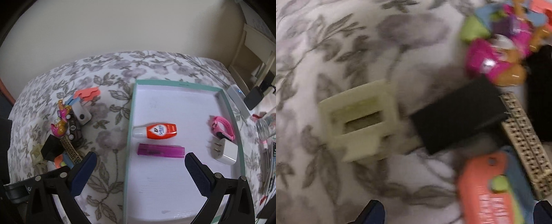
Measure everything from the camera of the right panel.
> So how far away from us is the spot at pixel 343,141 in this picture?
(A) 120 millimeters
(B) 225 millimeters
(A) 120 millimeters
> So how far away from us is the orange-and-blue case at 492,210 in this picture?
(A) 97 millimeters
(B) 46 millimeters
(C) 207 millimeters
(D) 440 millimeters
(A) 97 millimeters
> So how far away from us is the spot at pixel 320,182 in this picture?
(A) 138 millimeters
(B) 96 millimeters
(A) 138 millimeters
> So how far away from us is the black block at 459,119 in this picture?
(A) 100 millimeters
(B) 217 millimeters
(A) 100 millimeters
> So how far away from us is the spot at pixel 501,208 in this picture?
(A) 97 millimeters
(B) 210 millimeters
(A) 97 millimeters
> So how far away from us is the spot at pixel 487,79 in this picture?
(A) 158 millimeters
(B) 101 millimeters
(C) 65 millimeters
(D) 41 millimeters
(B) 101 millimeters
